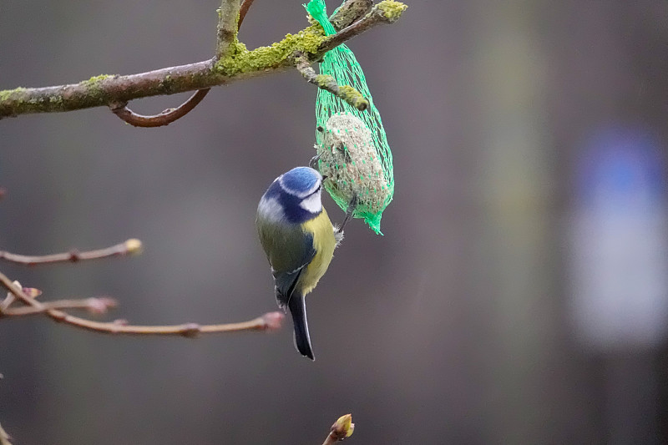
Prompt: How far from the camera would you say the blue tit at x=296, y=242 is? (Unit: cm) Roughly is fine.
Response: approximately 52cm

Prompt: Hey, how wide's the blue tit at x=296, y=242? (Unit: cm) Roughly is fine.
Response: approximately 5cm

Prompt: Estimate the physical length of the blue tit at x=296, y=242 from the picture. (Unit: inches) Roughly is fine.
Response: approximately 4in

